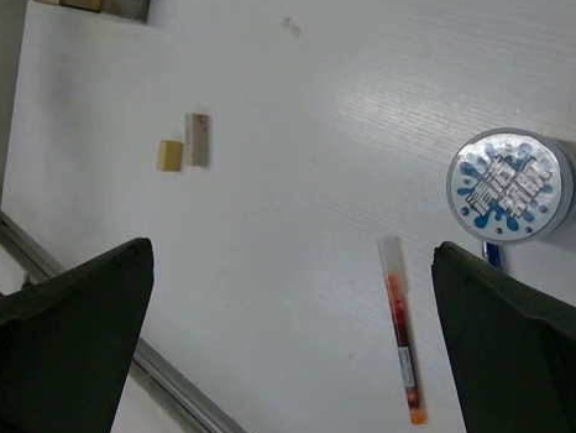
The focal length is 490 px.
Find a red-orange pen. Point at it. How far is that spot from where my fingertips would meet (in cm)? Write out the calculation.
Where the fingertips would meet: pixel (290, 250), depth ≈ 14.9 cm
Red-orange pen: pixel (391, 256), depth ≈ 37.5 cm
Ahead = object depth − fingertip depth = 37.5 − 14.9 = 22.6 cm
Right of the fingertips ≈ 6.8 cm
Down from the fingertips ≈ 3.4 cm
Straight-line distance = √(ahead² + right² + down²) = √(22.6² + 6.8² + 3.4²) = 23.8 cm
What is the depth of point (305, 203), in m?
0.427
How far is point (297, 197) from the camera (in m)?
0.432
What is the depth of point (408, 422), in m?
0.371
